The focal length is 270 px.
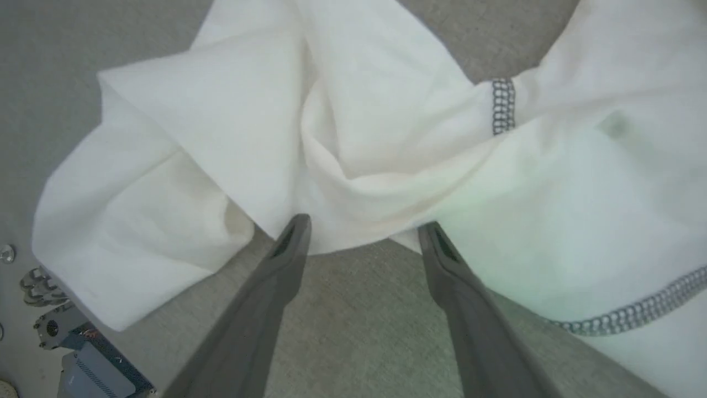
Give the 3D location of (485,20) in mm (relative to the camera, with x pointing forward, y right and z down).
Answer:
(101, 51, -68)

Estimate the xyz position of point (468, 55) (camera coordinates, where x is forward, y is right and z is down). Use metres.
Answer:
(0.104, 0.045, -0.056)

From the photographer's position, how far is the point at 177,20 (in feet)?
0.393

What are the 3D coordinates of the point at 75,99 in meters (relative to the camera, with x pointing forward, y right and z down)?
(0.125, -0.135, -0.048)

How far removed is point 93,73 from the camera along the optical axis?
0.127 m

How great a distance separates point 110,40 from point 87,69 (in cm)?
1.9

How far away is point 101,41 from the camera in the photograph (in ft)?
0.405

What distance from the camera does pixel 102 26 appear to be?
12.4cm

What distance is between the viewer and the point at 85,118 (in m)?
0.125

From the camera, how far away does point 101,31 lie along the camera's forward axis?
0.406 ft

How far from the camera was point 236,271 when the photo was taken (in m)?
0.124

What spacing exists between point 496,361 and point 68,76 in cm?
20.6

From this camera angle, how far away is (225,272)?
0.125m

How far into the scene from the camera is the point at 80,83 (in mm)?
125
